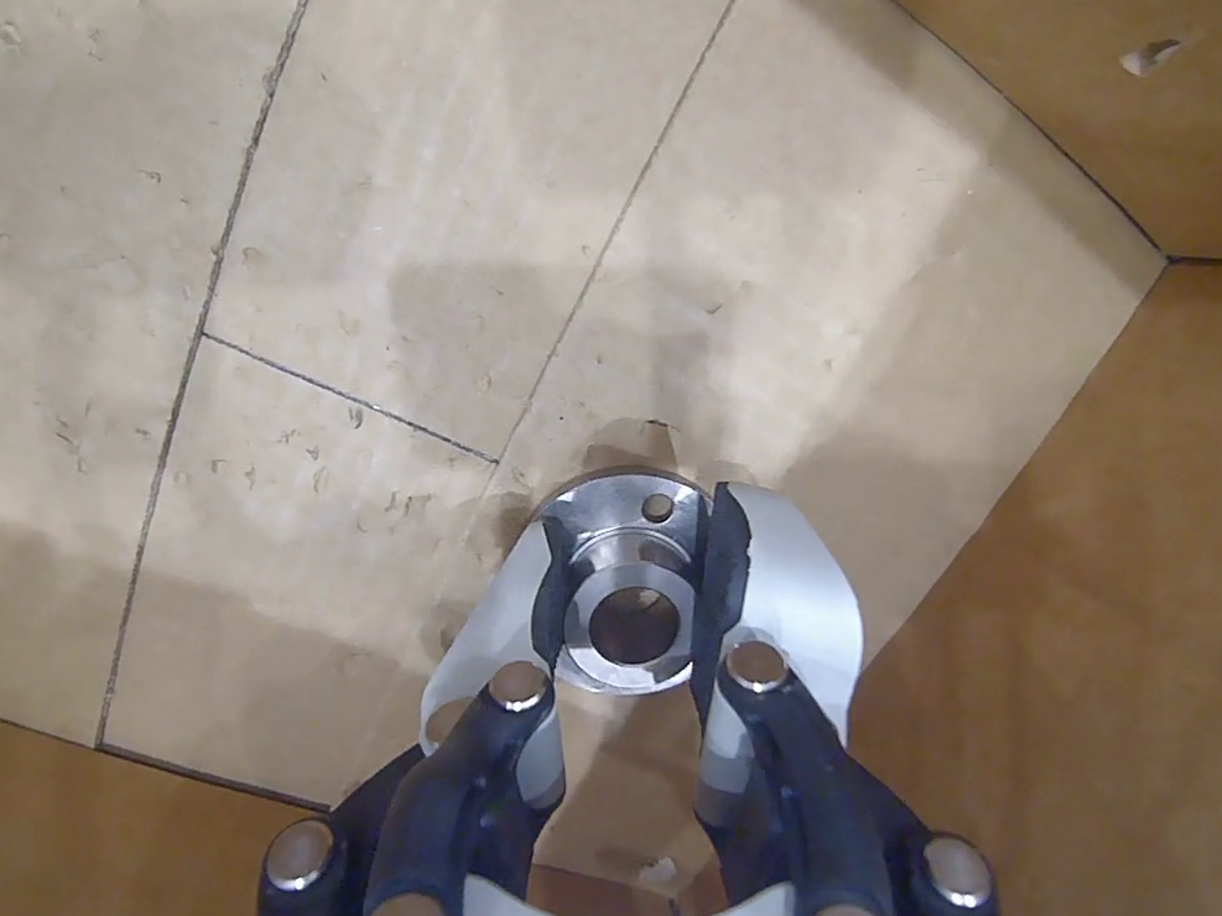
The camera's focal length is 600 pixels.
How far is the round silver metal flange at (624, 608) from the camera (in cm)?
13.3
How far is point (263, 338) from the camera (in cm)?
11.2
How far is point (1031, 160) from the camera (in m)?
0.111
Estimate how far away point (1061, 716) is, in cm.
11.2
